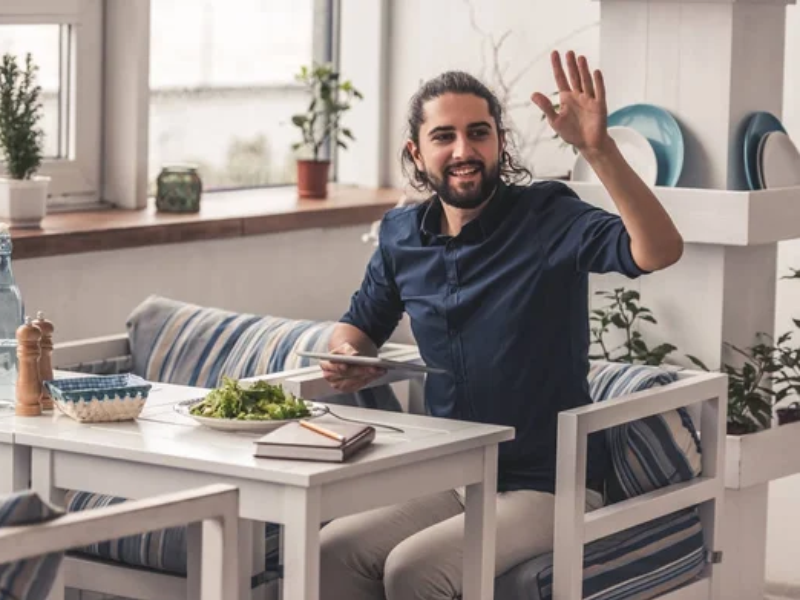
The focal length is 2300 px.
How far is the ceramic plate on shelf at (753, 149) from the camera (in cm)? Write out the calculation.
Endpoints: (777, 118), (746, 186)
Actual size ≈ 15.8 cm
Size in the image = √((777 − 746)² + (186 − 118)²) = 75 px
Distance = focal length × actual size / size in the image = 2300 × 15.8 / 75 = 484.5 cm
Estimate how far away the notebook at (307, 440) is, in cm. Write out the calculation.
Endpoints: (261, 436), (370, 443)
Actual size ≈ 15.6 cm
Size in the image = √((370 − 261)² + (443 − 436)²) = 109 px
Distance = focal length × actual size / size in the image = 2300 × 15.6 / 109 = 329.2 cm
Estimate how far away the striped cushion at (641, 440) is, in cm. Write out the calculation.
Endpoints: (614, 361), (614, 502)
Actual size ≈ 26.2 cm
Size in the image = 502 − 361 = 141 px
Distance = focal length × actual size / size in the image = 2300 × 26.2 / 141 = 427.4 cm
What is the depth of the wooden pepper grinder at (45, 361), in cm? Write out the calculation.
Endpoints: (42, 312), (51, 409)
Actual size ≈ 15.9 cm
Size in the image = √((51 − 42)² + (409 − 312)²) = 97 px
Distance = focal length × actual size / size in the image = 2300 × 15.9 / 97 = 377.0 cm
